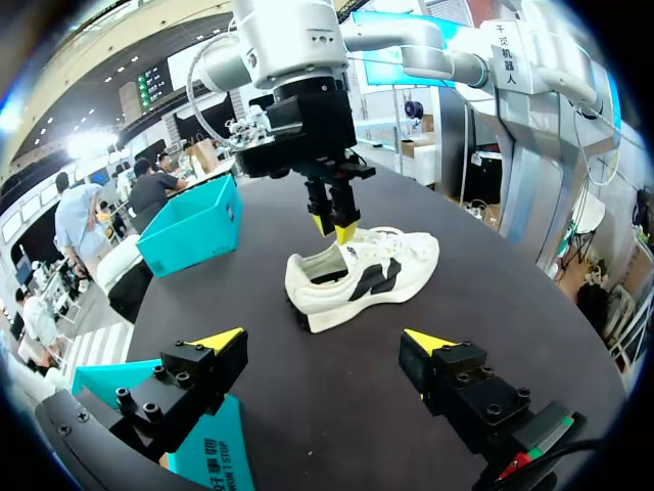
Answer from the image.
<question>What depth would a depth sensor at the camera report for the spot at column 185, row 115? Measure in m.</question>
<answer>4.589 m</answer>
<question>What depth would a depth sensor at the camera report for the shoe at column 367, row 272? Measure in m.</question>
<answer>0.301 m</answer>
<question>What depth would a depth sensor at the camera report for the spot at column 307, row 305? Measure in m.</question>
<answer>0.307 m</answer>
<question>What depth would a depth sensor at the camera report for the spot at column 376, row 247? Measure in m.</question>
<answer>0.305 m</answer>
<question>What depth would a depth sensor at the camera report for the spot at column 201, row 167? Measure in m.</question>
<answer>1.894 m</answer>
